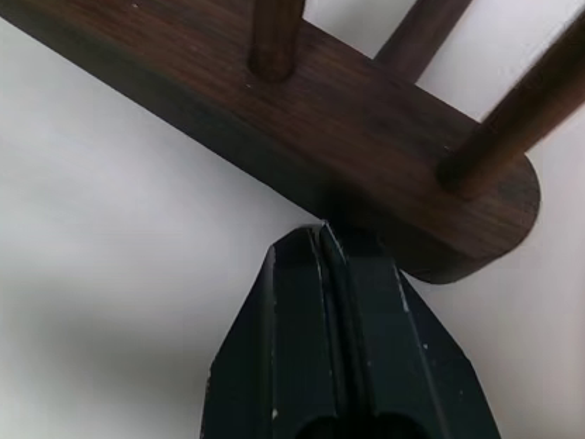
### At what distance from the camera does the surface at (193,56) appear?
Around 9.4cm.

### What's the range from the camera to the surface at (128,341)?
Approximately 10.0cm.

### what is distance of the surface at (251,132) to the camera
It's about 9.3cm away.

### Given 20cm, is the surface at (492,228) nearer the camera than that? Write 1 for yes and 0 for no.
1

